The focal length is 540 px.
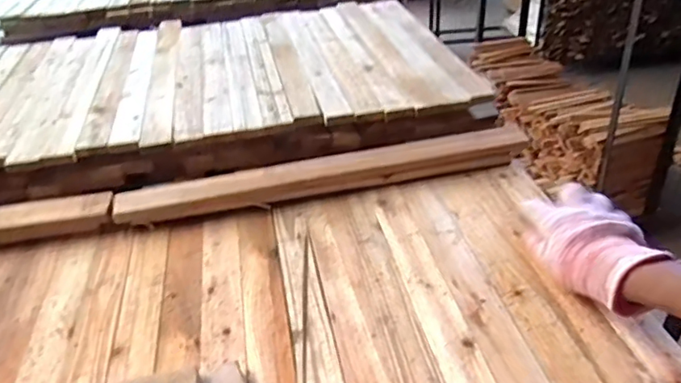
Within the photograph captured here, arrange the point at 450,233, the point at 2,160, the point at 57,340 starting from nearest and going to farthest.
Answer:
the point at 57,340
the point at 450,233
the point at 2,160

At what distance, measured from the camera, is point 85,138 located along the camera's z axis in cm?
72.8

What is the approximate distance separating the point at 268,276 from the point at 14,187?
0.378 m

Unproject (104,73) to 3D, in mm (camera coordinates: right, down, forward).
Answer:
(-392, -195, 901)

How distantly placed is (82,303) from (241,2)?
3.114ft

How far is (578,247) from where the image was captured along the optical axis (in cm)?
50.1

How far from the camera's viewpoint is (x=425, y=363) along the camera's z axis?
1.586ft

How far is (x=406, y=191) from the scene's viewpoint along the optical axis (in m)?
0.684

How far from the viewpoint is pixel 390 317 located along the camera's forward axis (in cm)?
52.7

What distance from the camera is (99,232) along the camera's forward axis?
2.136 ft

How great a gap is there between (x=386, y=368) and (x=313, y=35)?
0.690 metres

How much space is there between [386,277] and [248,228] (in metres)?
0.181

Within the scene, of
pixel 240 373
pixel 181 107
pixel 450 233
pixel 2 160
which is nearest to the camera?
pixel 240 373

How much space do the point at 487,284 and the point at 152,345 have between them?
0.335 meters

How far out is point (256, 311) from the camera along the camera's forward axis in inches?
21.41

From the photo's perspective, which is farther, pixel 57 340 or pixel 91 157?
pixel 91 157

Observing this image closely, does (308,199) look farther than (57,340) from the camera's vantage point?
Yes

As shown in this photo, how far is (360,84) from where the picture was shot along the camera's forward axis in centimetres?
82.1

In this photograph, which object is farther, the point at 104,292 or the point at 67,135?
the point at 67,135

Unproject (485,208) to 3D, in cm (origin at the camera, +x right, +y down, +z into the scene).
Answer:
(17.3, 2.1, 64.6)

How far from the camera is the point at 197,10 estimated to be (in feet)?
4.316

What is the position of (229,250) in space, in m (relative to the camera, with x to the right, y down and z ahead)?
(-0.127, 0.067, 0.618)

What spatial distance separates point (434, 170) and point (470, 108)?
146 mm
